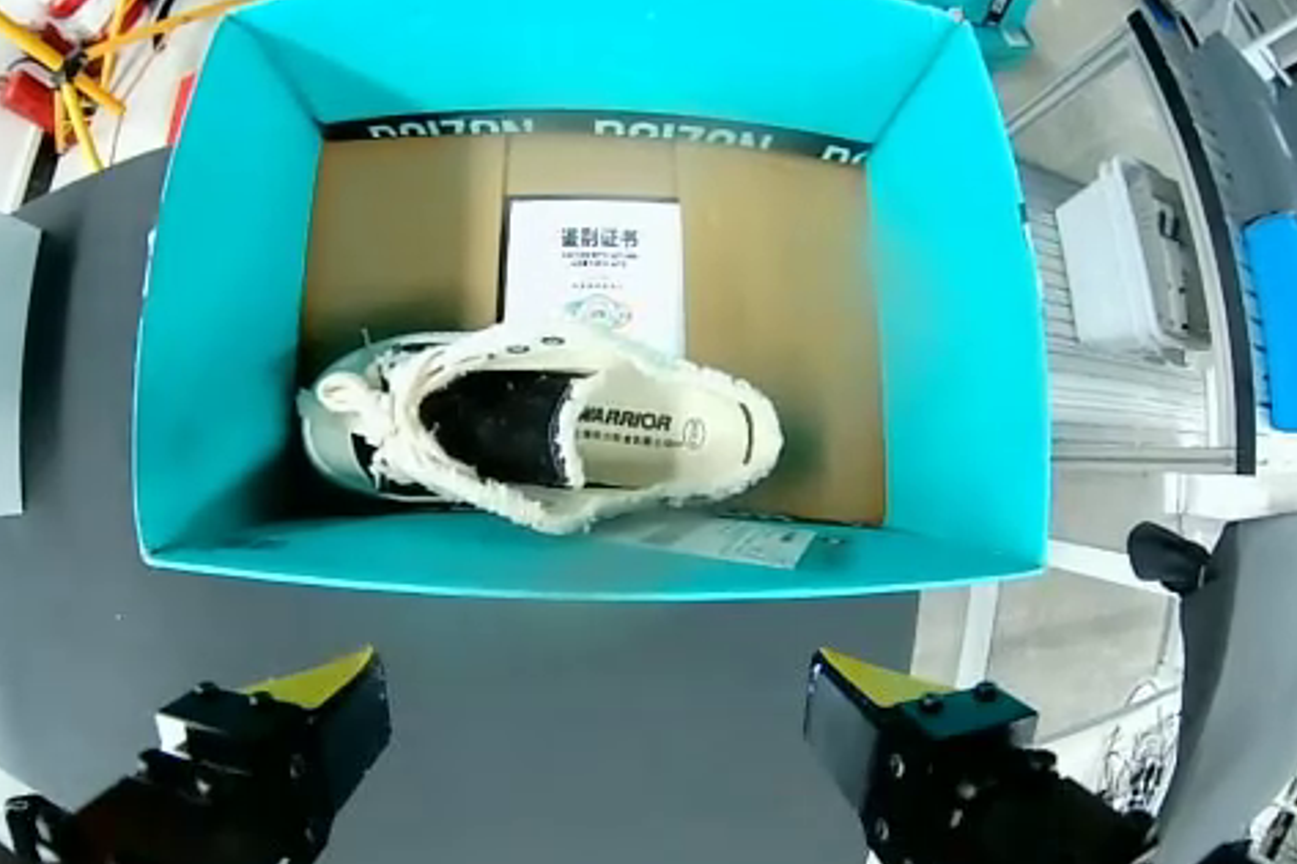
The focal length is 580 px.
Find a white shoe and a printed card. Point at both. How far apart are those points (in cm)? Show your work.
White shoe: at (544, 429), depth ≈ 26.7 cm
Printed card: at (593, 261), depth ≈ 34.6 cm
Difference in the image plane ≈ 11.2 cm
Depth difference = 34.6 - 26.7 = 7.9 cm
Straight-line distance = √(difference in the image plane² + depth difference²) = √(11.2² + 7.9²) = 13.7 cm
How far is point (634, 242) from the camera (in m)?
0.35
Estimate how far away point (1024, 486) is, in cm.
21.3
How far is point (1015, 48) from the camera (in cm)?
55.8
